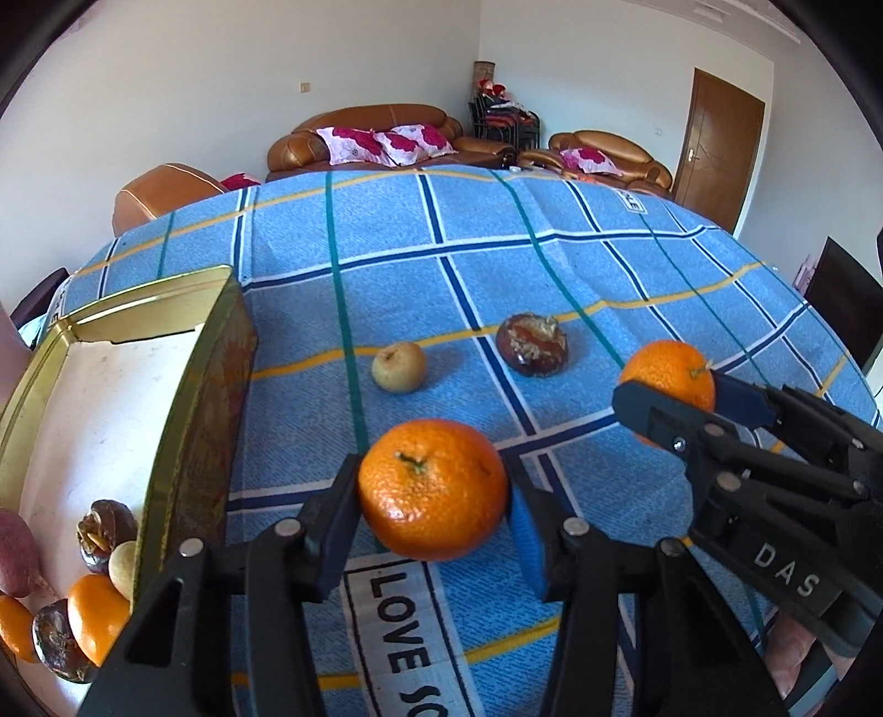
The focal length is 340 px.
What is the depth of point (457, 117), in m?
2.97
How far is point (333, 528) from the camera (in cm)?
7.6
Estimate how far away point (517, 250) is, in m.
0.24
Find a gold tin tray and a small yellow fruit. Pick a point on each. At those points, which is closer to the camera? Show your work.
Gold tin tray: at (185, 501), depth ≈ 9.0 cm
Small yellow fruit: at (400, 364), depth ≈ 15.8 cm
Comparison: 9.0 < 15.8
Closer: gold tin tray
